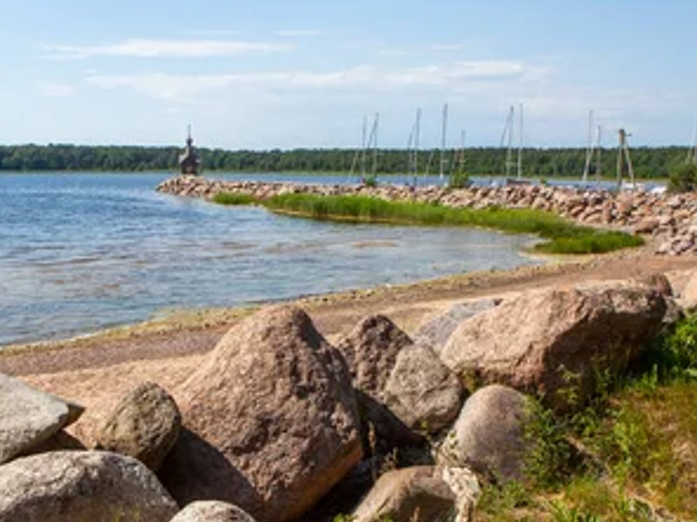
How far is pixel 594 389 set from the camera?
8.82 meters

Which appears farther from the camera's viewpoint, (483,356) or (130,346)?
(130,346)

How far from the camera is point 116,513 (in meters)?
6.45

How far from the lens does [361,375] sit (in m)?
8.95

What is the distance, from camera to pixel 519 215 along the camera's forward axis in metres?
51.7

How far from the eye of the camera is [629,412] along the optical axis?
8500 mm

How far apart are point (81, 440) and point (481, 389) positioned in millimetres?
3394

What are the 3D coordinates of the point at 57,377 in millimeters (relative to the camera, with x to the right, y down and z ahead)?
(-4482, 1805, 14793)

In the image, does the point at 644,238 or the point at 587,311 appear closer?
the point at 587,311

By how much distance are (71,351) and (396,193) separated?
2133 inches

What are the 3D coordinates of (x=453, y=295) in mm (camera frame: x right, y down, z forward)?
(2586, 868, 25387)

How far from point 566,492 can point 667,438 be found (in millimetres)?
1054

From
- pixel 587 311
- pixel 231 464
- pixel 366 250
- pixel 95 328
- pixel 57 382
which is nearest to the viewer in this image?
pixel 231 464

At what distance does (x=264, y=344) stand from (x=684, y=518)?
3.25 metres

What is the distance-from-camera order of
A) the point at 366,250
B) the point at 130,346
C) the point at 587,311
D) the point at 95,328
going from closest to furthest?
1. the point at 587,311
2. the point at 130,346
3. the point at 95,328
4. the point at 366,250

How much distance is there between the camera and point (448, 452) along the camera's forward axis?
26.8 ft

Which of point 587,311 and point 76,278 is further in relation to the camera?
point 76,278

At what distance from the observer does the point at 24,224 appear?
2221 inches

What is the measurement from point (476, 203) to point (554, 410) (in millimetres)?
52701

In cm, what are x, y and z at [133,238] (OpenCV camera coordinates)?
(-1001, -105, 4509)

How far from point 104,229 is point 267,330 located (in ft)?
148

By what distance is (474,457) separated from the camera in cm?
807

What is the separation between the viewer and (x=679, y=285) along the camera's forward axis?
20760 millimetres
